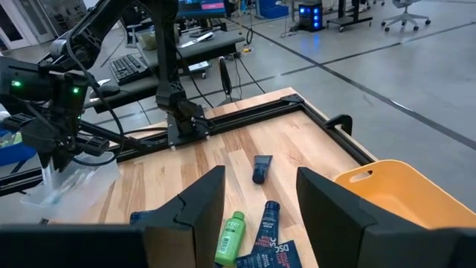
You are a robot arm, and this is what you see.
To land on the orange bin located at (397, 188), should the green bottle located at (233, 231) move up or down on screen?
up
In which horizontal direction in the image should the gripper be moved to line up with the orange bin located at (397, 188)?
right
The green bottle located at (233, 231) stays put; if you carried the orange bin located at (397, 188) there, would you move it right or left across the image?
left
